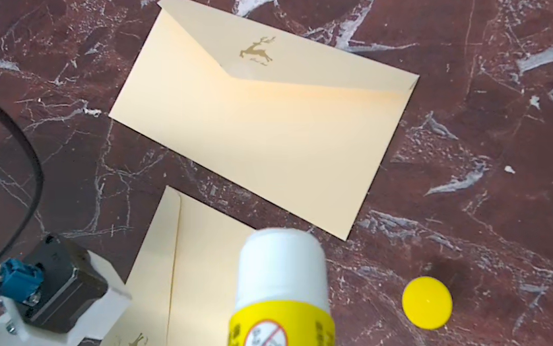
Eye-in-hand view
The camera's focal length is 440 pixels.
measured depth of the point at (80,106): 39 cm
the point at (81,267)/the point at (462,88) closer to camera: The point at (81,267)
larger camera distance the point at (189,112) or the point at (332,238): The point at (189,112)
depth to the point at (16,123): 41 cm
